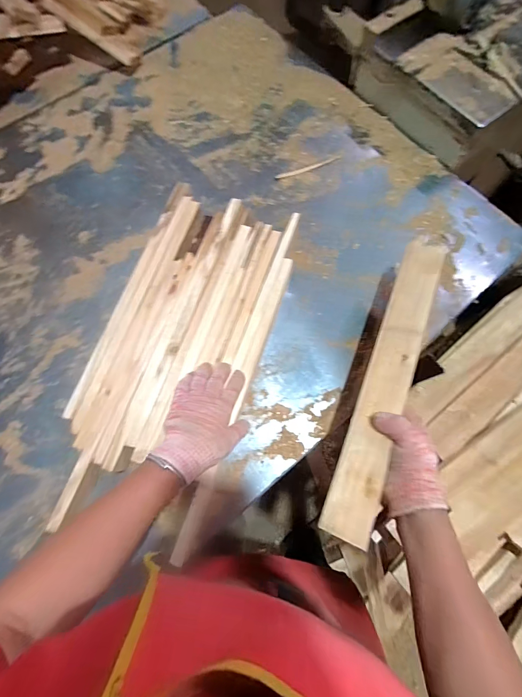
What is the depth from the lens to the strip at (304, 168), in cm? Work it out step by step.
Opposite edges: (275, 179), (339, 158)
Physical size across the line of sight ≈ 15.4 cm
Size in pixels = √((339 - 275)² + (179 - 158)²) = 67 px
Focal length ≈ 340 px
Depth = focal length · physical size / size in pixels = 340 · 15.4 / 67 = 78.1 cm
